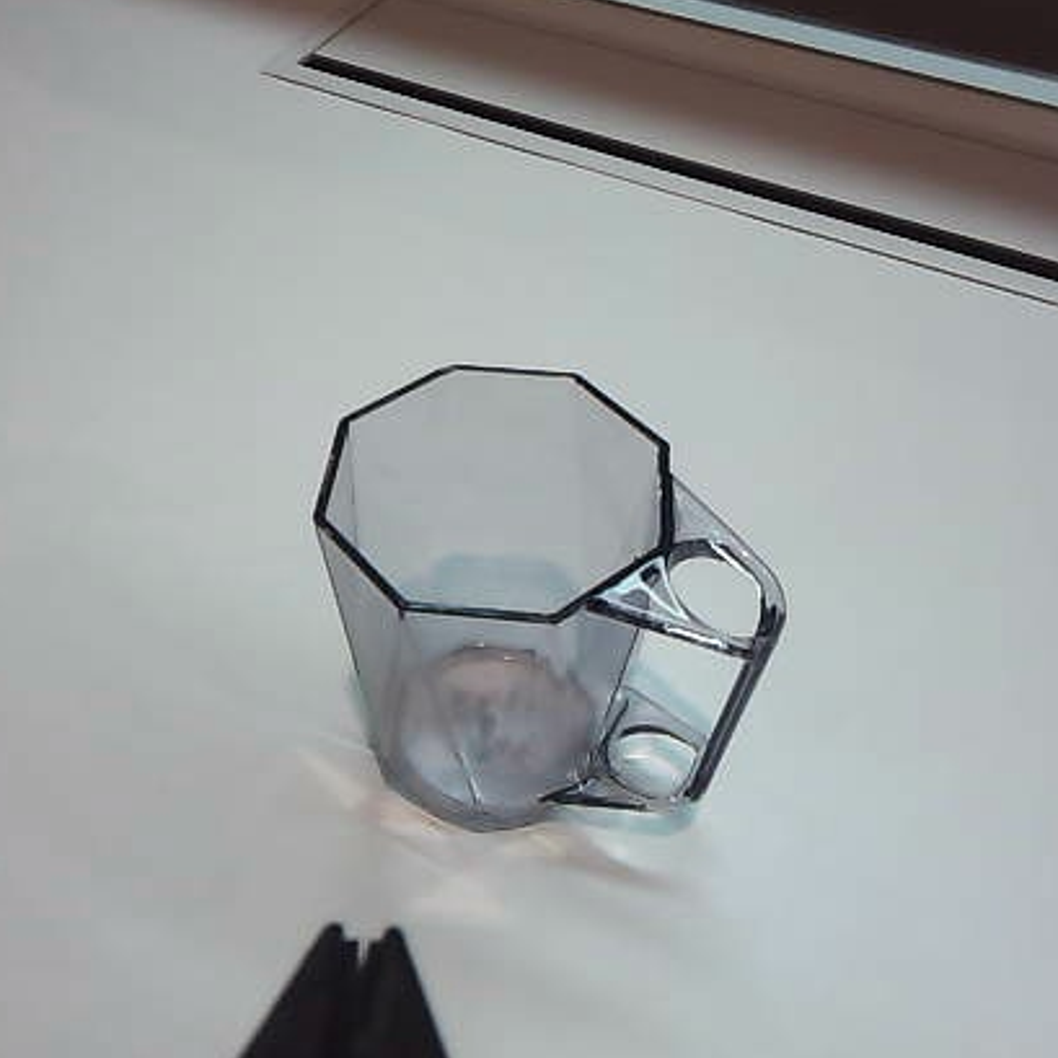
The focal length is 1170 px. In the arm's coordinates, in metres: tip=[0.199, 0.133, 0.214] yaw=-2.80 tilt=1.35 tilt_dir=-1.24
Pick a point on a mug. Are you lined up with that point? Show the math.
Mug: at (490, 575)
Spot straight below the gripper: below the picture
Gap right in the picture ≈ 0.013 m
Gap up in the picture ≈ 0.178 m
Picture right, in the arm's axes = (cos(yaw), sin(yaw)) = (cos(-2.80), sin(-2.80)) = (-0.942, -0.335)
Picture up, in the arm's axes = (-sin(yaw), cos(yaw)) = (0.335, -0.942)
Move = gap right · picture right + gap up · picture up = 0.013 · (-0.942, -0.335) + 0.178 · (0.335, -0.942) = (0.047, -0.172) m
Target = tip + move = (0.199, 0.133) + (0.047, -0.172) = (0.246, -0.039) m
Length of the move = √(0.047² + (-0.172)²) = 0.178 m
Lined up (within 0.02 m)? 0.178 ≥ 0.02, so no
